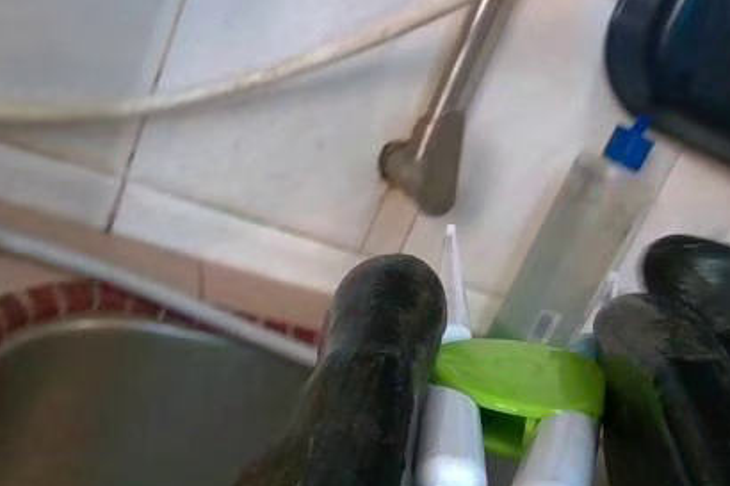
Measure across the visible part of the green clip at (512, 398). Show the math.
Real size ~ 1.8 cm
Edges: (464, 394), (602, 406)
Apparent size = sqrt((602 - 464)**2 + (406 - 394)**2) = 139 px
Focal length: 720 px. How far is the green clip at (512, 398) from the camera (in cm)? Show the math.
Depth = focal length * real size / apparent size = 720 * 1.8 / 139 = 9.3 cm
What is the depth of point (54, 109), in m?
0.410
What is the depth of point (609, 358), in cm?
9.6
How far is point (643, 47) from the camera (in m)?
0.502
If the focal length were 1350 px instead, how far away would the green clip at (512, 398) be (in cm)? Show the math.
Depth = focal length * real size / apparent size = 1350 * 1.8 / 139 = 17.5 cm
